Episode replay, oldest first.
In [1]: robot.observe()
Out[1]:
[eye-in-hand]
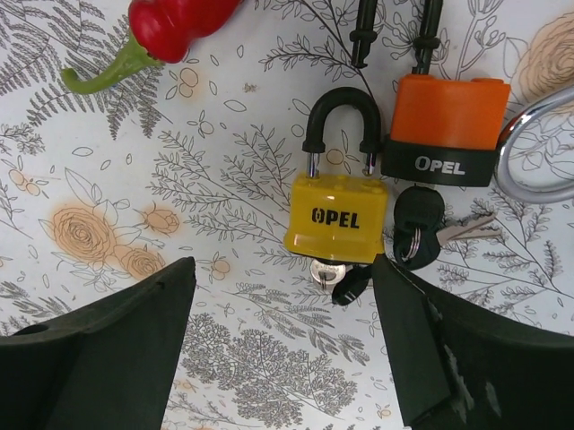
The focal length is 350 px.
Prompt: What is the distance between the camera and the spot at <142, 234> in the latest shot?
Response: The scene depth at the spot at <142, 234> in the latest shot is 21.1 cm.

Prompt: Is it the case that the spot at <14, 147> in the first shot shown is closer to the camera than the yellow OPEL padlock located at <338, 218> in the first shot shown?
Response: No.

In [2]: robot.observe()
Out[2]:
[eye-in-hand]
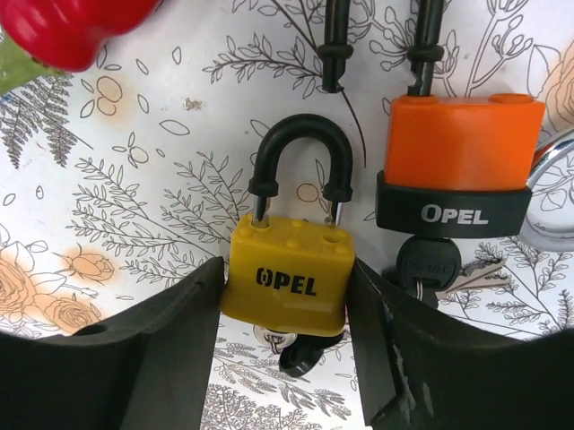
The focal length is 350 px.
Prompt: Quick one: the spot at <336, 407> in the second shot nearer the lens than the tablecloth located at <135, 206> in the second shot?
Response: No.

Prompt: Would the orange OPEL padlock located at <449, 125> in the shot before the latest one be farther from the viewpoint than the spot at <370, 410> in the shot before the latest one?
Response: No.

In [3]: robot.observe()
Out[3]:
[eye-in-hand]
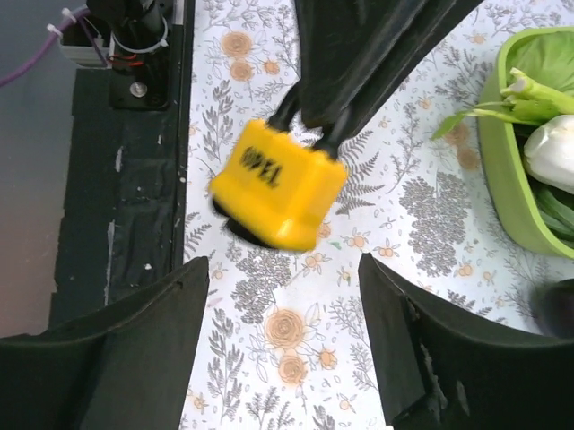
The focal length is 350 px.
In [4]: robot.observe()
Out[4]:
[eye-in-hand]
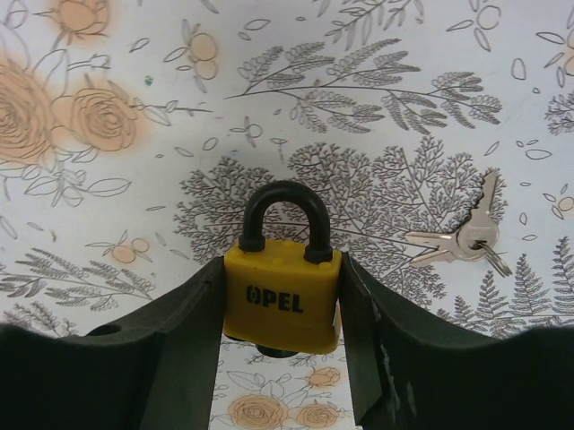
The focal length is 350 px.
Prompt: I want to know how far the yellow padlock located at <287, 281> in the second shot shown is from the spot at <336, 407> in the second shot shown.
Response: The actual distance between the yellow padlock located at <287, 281> in the second shot shown and the spot at <336, 407> in the second shot shown is close to 12.4 cm.

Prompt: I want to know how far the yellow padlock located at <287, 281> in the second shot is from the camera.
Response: The z-distance from the camera to the yellow padlock located at <287, 281> in the second shot is 12.3 cm.

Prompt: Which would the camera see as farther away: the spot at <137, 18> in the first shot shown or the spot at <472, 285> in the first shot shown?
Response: Depth comparison of the spot at <137, 18> in the first shot shown and the spot at <472, 285> in the first shot shown: the farther is the spot at <472, 285> in the first shot shown.

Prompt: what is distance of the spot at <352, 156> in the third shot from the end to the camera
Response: The spot at <352, 156> in the third shot from the end sits 12.1 cm from the camera.

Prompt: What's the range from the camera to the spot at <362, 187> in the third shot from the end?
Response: The spot at <362, 187> in the third shot from the end lies at roughly 13.2 cm from the camera.

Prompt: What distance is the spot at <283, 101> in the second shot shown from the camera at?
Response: The distance from the camera to the spot at <283, 101> in the second shot shown comes out to 11.8 cm.

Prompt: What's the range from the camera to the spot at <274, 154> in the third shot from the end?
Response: The distance from the camera to the spot at <274, 154> in the third shot from the end is 11.8 cm.

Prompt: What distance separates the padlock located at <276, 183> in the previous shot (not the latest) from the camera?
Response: Relative to the camera, the padlock located at <276, 183> in the previous shot (not the latest) sits at a depth of 12.2 cm.

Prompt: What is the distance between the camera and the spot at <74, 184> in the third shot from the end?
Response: The range from the camera to the spot at <74, 184> in the third shot from the end is 13.9 cm.

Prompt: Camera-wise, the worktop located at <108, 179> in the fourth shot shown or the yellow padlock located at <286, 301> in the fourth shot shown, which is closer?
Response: Of the two, the worktop located at <108, 179> in the fourth shot shown and the yellow padlock located at <286, 301> in the fourth shot shown, the one nearest the camera is the yellow padlock.

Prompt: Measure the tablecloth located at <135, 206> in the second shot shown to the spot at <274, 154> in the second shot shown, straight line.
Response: As the crow flies, the tablecloth located at <135, 206> in the second shot shown to the spot at <274, 154> in the second shot shown is 6.4 cm.

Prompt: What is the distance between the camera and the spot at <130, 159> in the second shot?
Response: Looking through the camera, the spot at <130, 159> in the second shot is about 13.2 cm away.

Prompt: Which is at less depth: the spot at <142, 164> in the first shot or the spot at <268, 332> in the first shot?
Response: When the spot at <142, 164> in the first shot and the spot at <268, 332> in the first shot are compared by distance to the camera, the closer is the spot at <142, 164> in the first shot.

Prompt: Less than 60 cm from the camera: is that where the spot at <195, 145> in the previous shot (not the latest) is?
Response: Yes.

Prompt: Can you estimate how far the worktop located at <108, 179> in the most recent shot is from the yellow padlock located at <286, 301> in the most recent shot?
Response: The actual distance between the yellow padlock located at <286, 301> in the most recent shot and the worktop located at <108, 179> in the most recent shot is close to 9.8 cm.

